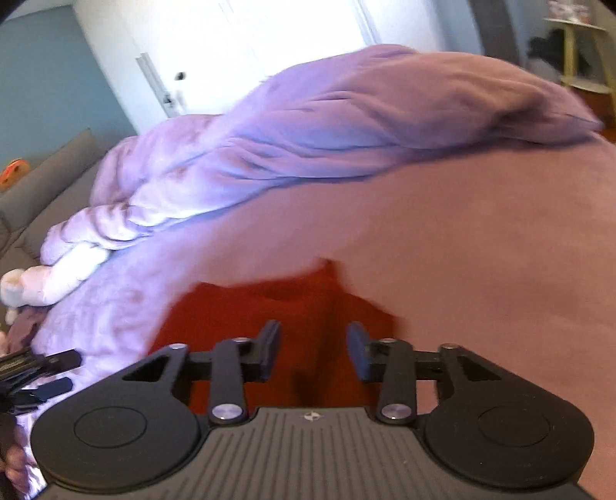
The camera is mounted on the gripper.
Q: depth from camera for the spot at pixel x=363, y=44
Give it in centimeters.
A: 144.1
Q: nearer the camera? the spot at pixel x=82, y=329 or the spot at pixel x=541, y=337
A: spot at pixel x=541, y=337
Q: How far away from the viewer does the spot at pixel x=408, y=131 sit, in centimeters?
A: 38.4
